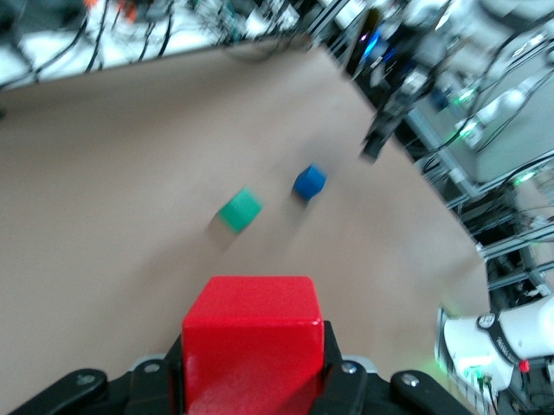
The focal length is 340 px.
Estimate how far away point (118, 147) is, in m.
0.523
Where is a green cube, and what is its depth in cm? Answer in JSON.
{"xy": [239, 212], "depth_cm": 57.0}
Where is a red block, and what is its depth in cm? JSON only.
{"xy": [253, 328], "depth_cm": 11.5}
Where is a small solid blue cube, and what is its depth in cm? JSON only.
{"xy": [310, 181], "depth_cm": 73.0}
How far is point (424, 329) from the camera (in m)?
0.838
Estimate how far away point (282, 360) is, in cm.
11.6
